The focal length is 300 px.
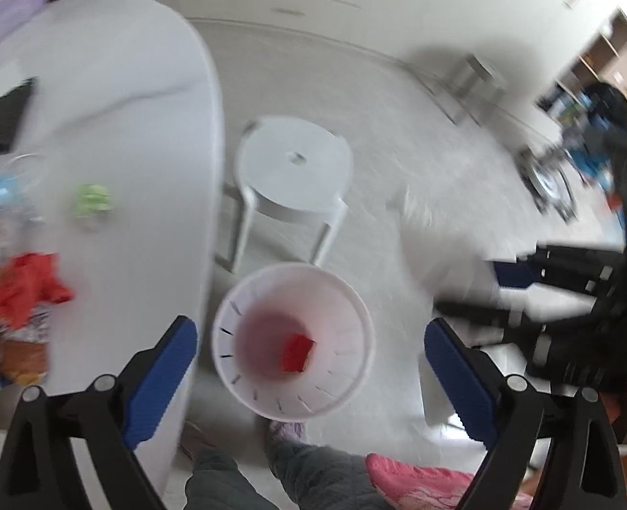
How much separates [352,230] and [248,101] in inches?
31.52

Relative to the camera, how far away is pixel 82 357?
0.171 m

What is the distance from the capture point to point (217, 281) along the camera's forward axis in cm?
95.2

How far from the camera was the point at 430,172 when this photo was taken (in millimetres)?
1372

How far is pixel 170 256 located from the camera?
219 millimetres

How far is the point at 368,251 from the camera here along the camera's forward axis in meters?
1.130

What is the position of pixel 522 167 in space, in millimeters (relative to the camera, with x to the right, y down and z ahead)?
(1509, -611, 1685)

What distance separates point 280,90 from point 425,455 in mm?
1777

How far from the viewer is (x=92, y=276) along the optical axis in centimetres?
19.4

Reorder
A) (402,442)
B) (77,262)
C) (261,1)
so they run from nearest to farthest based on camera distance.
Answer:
1. (77,262)
2. (402,442)
3. (261,1)

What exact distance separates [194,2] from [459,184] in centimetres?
200.5

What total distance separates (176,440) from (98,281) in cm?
14.0

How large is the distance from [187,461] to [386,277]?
97.4 centimetres

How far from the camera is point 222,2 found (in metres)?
1.313

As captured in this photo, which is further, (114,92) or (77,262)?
(114,92)

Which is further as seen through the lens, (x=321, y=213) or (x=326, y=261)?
(x=326, y=261)

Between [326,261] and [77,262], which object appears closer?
[77,262]

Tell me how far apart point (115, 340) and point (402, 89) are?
6.312ft

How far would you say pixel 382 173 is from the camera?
4.222 ft

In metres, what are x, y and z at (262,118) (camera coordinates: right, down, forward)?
(-0.131, -0.345, 0.692)

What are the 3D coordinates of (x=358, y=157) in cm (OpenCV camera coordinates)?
(20.3, -44.0, 128.6)

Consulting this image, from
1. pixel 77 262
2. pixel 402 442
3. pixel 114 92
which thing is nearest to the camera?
pixel 77 262

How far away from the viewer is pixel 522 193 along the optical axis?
1.568 meters
